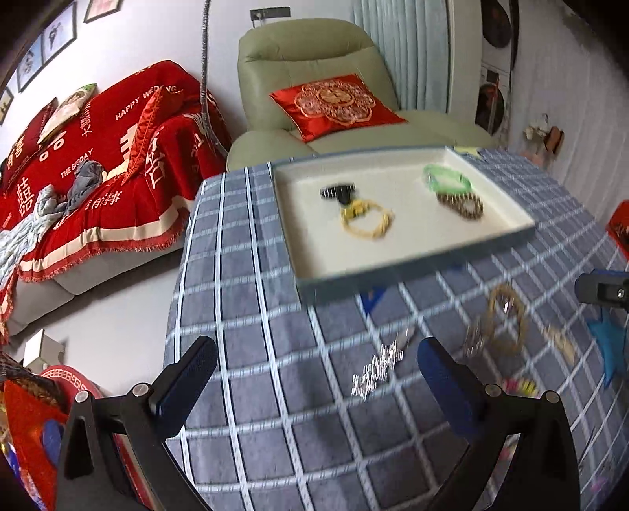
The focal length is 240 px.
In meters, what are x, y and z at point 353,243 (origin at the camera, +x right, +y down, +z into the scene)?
(0.034, -0.024, 0.230)

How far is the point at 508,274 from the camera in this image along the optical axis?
19.1 centimetres

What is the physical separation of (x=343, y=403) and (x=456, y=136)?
906 mm

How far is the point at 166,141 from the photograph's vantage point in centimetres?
55.6

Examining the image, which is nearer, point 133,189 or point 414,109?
point 133,189

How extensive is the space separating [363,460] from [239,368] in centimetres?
10.8

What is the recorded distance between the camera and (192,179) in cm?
67.0

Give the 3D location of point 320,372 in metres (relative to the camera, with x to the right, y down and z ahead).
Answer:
(0.003, 0.071, 0.157)

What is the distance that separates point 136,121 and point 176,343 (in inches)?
53.81

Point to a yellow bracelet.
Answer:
[367,222]

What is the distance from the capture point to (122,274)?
39.49 inches

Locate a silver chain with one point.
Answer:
(379, 372)

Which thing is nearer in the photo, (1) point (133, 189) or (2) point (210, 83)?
(1) point (133, 189)

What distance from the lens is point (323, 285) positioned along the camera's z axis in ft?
0.559

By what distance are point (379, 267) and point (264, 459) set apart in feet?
0.511

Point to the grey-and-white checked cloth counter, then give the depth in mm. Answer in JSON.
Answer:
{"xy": [251, 283], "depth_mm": 213}

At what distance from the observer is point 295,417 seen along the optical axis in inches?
5.41

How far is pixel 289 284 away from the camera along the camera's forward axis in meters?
0.209

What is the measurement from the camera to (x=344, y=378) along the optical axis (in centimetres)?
15.3

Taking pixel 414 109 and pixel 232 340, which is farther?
pixel 414 109
